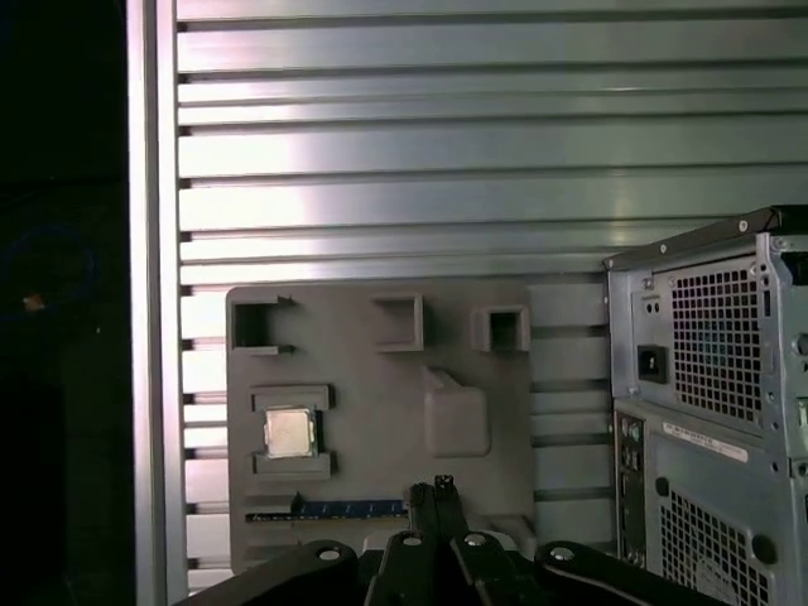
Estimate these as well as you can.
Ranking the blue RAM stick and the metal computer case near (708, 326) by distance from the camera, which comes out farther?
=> the blue RAM stick
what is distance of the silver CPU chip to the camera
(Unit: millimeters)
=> about 342 mm
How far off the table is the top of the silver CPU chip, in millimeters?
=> about 21 mm
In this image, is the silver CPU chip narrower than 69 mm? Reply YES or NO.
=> YES
